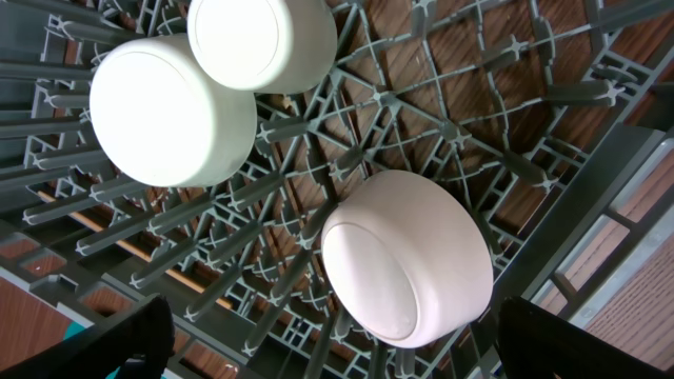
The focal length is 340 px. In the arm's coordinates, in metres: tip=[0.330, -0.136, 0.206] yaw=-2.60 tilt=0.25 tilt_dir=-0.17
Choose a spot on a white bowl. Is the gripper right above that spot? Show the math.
White bowl: at (408, 261)
Where the gripper would land: (374, 192)
Gap right in the image ~ 0.022 m
Gap up in the image ~ -0.027 m
Image right, in the arm's axes = (cos(yaw), sin(yaw)) = (cos(-2.60), sin(-2.60)) = (-0.857, -0.516)
Image up, in the arm's axes = (-sin(yaw), cos(yaw)) = (0.516, -0.857)
Move = gap right * image right + gap up * image up = 0.022 * (-0.857, -0.516) + (-0.027) * (0.516, -0.857) = (-0.033, 0.012) m
Target = tip + move = (0.330, -0.136) + (-0.033, 0.012) = (0.297, -0.124) m
Length of the move = sqrt((-0.033)**2 + 0.012**2) = 0.035 m
Lined up (within 0.02 m)? 0.035 >= 0.02, so no
